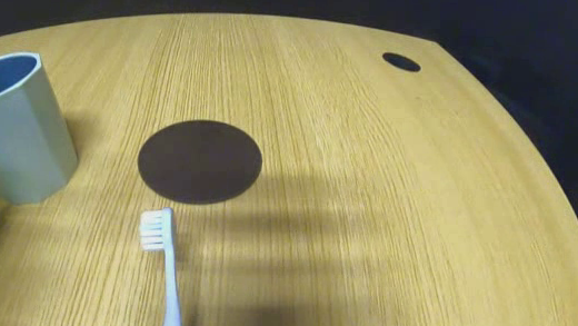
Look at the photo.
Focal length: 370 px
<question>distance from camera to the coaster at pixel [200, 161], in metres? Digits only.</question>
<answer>0.244</answer>
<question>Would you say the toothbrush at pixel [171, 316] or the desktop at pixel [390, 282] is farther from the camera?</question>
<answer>desktop</answer>
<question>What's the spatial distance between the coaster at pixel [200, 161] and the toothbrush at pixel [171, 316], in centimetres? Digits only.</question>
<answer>13.3</answer>
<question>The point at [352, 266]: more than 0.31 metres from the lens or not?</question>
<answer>Nope</answer>
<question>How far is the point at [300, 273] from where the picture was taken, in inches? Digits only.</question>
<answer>7.5</answer>
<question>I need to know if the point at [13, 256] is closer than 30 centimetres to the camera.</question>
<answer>Yep</answer>
